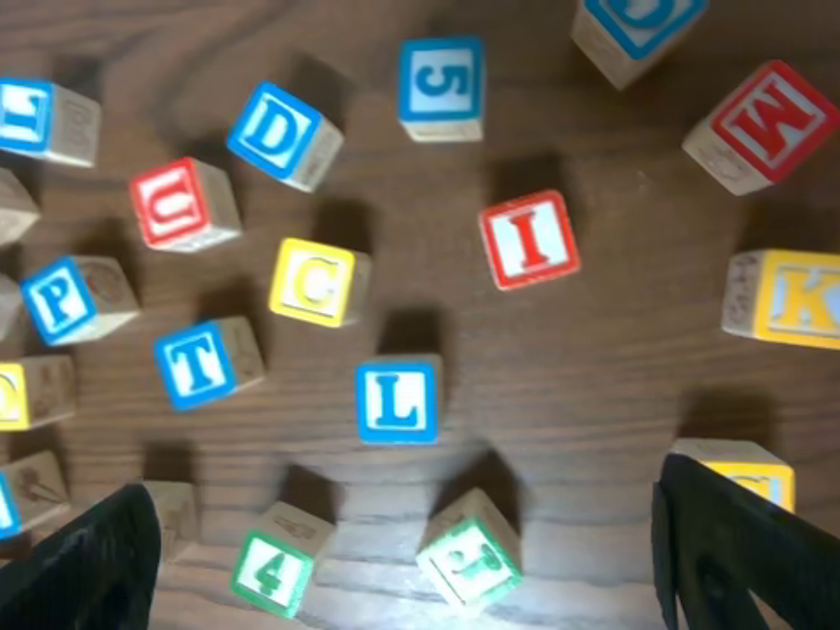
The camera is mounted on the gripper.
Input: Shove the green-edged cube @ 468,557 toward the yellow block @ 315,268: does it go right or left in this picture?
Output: left
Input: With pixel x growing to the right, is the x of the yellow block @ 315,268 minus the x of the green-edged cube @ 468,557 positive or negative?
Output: negative
